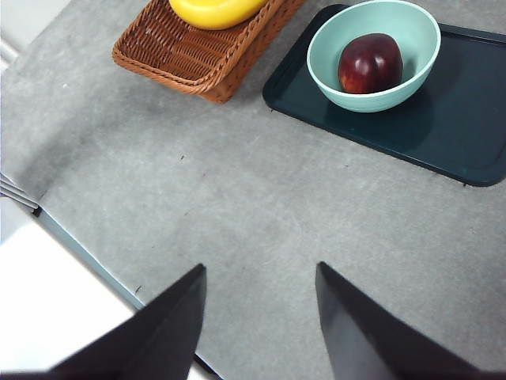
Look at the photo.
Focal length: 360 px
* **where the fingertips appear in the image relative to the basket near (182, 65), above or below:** below
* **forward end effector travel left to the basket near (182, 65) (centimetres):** 41.7
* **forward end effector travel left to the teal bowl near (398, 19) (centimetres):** 28.8
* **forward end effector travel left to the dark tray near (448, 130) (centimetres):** 22.7
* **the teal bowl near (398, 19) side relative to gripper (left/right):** right
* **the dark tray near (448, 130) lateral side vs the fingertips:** right
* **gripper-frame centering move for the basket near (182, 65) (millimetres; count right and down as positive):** (-106, -53)
